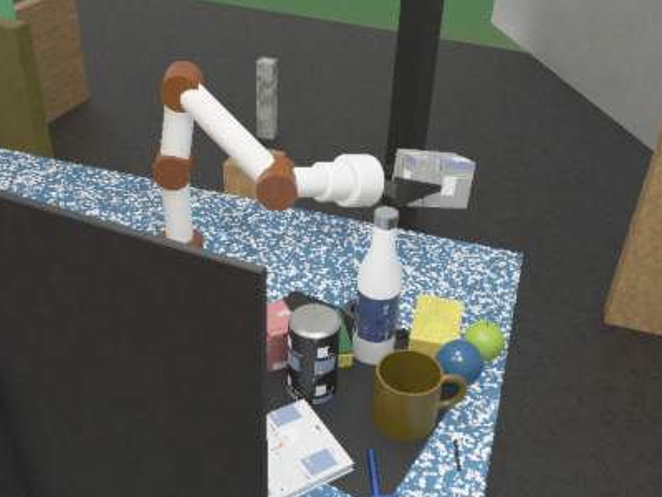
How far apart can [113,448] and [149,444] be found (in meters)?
0.043

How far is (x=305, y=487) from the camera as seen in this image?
2.806 ft

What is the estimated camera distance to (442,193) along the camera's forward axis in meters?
1.189

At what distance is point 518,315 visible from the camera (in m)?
2.631

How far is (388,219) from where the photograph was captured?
931 millimetres

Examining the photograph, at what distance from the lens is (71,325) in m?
0.568

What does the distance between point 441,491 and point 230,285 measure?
0.505 metres

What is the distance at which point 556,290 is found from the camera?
2769mm

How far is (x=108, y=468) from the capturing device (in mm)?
650

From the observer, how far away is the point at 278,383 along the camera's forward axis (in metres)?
1.007

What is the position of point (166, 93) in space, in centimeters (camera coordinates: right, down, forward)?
(-22.9, -21.6, 106.8)

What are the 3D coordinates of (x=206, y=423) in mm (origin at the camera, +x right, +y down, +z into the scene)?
(-93, 131, 564)

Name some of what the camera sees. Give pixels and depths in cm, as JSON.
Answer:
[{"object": "mug", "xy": [411, 410], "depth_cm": 89.7}, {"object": "ball", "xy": [460, 360], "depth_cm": 97.2}, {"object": "bottle", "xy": [378, 292], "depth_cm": 97.6}, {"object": "monitor", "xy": [4, 365], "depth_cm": 63.1}]
